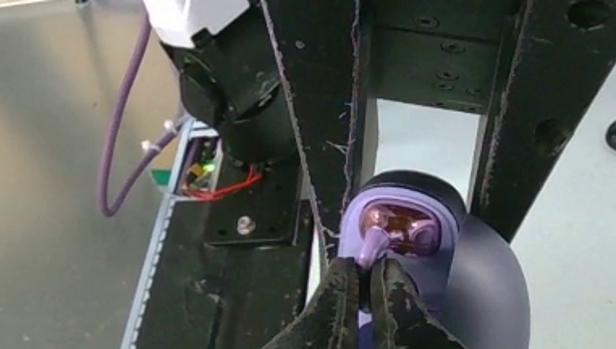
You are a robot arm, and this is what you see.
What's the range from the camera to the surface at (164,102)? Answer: approx. 0.668 meters
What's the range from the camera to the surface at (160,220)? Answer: approx. 0.576 meters
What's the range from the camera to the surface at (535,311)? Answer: approx. 0.448 meters
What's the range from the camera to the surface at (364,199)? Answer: approx. 0.153 meters
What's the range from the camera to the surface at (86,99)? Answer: approx. 0.701 meters
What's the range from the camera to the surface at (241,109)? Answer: approx. 0.490 meters
